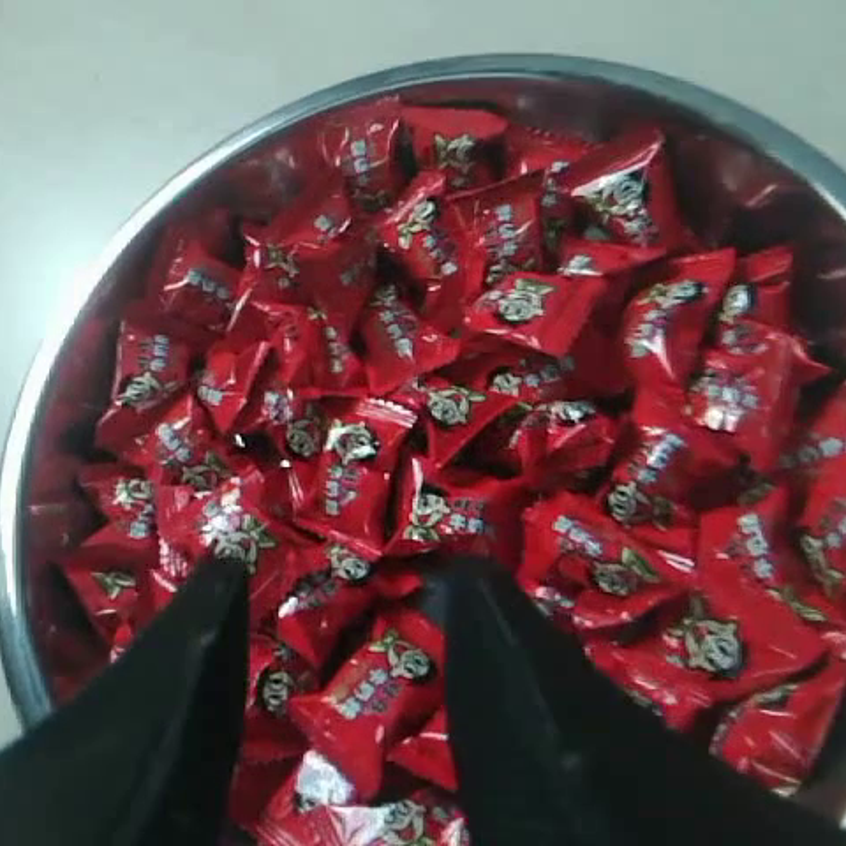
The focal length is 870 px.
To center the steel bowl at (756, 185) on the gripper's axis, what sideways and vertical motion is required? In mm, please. Right by 103mm; up by 42mm.
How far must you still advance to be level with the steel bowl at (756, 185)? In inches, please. Approx. 4.8in.
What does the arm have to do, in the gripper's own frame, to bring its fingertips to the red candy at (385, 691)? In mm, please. Right by 9mm; down by 66mm; forward by 64mm.
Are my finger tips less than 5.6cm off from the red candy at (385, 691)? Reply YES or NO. NO.
